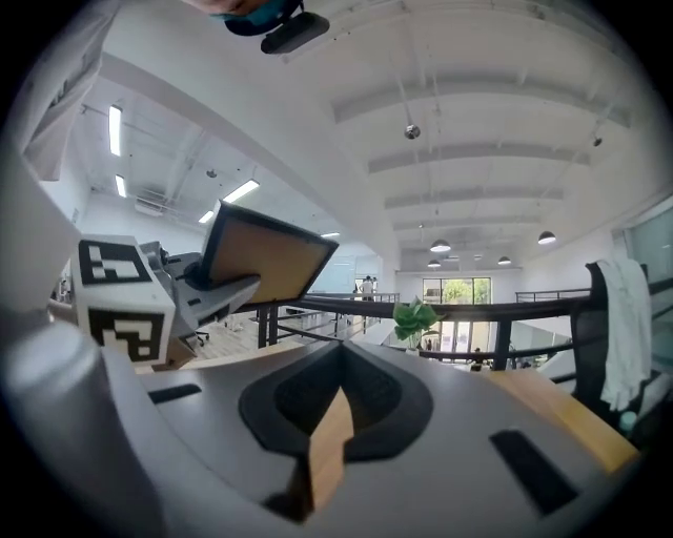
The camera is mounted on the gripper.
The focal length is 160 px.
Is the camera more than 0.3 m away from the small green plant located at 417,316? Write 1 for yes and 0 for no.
1
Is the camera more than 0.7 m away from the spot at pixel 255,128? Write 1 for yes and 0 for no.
1
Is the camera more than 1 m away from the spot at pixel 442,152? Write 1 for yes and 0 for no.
1
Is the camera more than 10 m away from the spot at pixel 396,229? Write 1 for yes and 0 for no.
0
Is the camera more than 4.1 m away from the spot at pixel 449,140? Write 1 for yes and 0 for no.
0
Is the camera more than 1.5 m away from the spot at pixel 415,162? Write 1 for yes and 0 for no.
1
